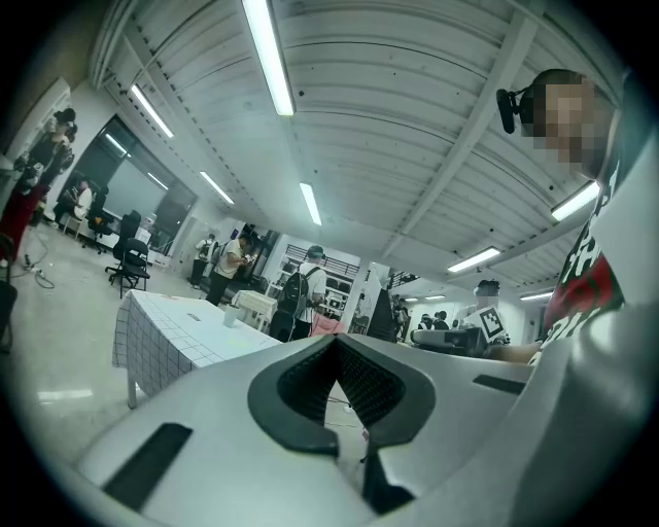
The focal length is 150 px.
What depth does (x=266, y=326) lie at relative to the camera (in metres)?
3.242

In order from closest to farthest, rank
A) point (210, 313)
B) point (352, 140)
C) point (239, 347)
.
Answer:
point (239, 347) → point (210, 313) → point (352, 140)

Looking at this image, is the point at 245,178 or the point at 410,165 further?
the point at 245,178

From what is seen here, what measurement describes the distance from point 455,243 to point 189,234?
653.3 cm

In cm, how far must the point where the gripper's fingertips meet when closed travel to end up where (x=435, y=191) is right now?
211.8

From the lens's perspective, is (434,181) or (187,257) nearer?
(434,181)

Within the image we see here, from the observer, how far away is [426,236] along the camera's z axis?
9.212 feet

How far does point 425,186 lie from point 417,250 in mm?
2006

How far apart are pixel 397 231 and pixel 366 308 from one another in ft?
11.114

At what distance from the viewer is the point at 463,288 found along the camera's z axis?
393.3cm

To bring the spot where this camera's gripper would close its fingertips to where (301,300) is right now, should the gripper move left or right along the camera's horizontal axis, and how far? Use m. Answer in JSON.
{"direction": "left", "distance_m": 0.328}

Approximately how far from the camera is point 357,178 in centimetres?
213.0

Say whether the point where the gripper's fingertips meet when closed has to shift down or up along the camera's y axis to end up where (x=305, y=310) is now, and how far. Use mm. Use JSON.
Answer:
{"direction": "down", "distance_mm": 481}

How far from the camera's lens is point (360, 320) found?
5319 mm

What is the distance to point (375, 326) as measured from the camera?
580.9 cm

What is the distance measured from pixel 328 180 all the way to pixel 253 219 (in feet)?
11.932

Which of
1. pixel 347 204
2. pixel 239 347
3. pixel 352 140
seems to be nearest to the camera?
pixel 239 347

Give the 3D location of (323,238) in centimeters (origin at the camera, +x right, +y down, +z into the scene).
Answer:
(-23.4, -69.4, 464.9)

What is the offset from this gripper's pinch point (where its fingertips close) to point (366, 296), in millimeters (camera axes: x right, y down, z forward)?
(1265, 1272, 5496)

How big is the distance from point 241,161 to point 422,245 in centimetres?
417.0

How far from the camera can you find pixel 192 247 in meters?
3.658

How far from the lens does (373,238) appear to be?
12.246ft

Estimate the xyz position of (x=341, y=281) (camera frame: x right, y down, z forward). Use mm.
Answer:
(253, 530, 4020)

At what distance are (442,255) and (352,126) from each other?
10.761 feet

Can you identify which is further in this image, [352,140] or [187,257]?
[187,257]

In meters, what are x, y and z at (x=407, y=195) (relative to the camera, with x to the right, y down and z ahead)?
(1.114, -0.978, 2.067)

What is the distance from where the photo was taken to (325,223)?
3.911m
